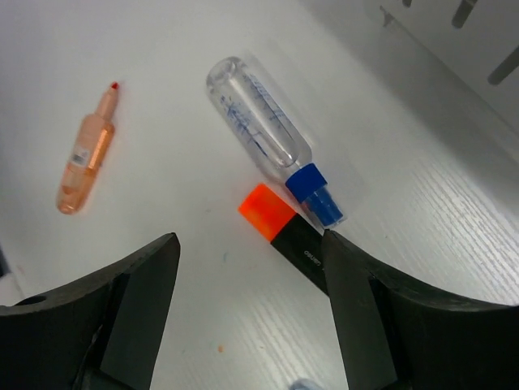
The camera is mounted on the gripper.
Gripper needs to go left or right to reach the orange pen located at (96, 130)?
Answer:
Left
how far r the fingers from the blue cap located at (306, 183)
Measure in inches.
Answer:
2.4 in
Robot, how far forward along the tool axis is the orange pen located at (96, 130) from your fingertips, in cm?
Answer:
12.5 cm
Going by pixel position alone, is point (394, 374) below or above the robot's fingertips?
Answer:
Below
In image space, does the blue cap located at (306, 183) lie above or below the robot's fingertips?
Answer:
Above
